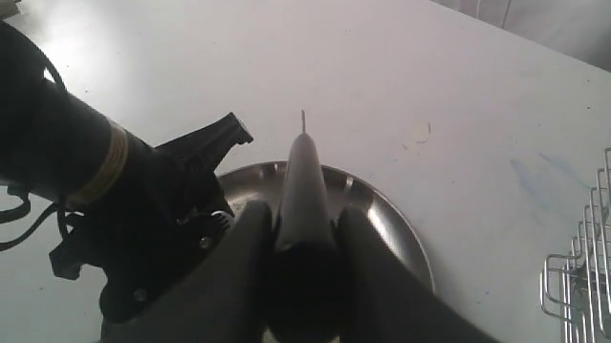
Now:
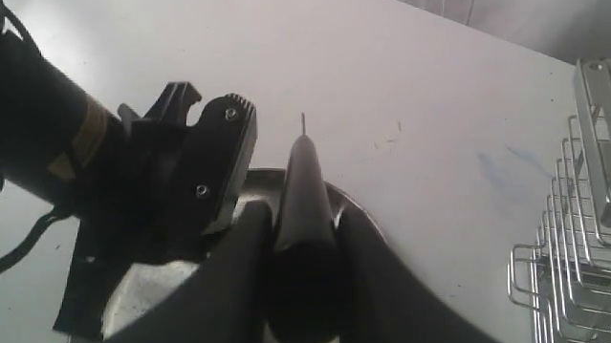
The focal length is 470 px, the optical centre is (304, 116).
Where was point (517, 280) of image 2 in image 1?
[550, 290]
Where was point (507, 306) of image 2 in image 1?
[538, 316]
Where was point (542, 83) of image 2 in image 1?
[580, 90]
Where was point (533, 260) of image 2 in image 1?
[565, 270]
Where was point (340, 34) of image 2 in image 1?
[371, 33]
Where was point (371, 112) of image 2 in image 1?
[401, 112]
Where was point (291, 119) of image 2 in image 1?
[319, 116]
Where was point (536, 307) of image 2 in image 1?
[568, 318]
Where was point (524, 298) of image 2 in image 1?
[556, 309]
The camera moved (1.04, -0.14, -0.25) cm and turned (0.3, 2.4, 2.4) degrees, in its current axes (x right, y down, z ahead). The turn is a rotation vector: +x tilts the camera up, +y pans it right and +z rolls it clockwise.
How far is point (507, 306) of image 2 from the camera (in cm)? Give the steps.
In image 1: (538, 316)
Lens distortion: small
Without the rotation = (538, 316) rotated by (-0.3, -2.4, -2.4) degrees = (522, 305)
Shift in x = 522 - 507 = 15 px
Pixels from centre = 522 - 304 = 218 px
Depth = (focal length * move right - pixels from centre * move ahead) / shift = (470 * 1.04 - 218 * (-0.25)) / 15 = (488.8 - (-54.5)) / 15 = 543.3 / 15 = 36.2 cm
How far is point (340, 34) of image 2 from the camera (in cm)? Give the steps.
In image 1: (371, 33)
Lens distortion: small
Without the rotation = (371, 33) rotated by (-0.3, -2.4, -2.4) degrees = (348, 34)
Shift in x = 348 - 340 = 8 px, too small to triangulate
Depth ~ 66.3 cm
